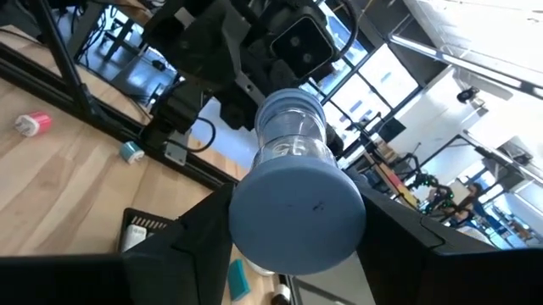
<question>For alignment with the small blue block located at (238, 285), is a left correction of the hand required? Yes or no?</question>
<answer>yes</answer>
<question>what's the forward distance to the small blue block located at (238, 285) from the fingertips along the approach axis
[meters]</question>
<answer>0.280 m</answer>
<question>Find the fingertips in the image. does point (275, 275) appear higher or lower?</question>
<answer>lower</answer>
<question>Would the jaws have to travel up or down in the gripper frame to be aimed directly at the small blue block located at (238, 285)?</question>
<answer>down</answer>
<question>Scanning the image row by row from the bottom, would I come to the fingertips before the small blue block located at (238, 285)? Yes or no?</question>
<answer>no</answer>
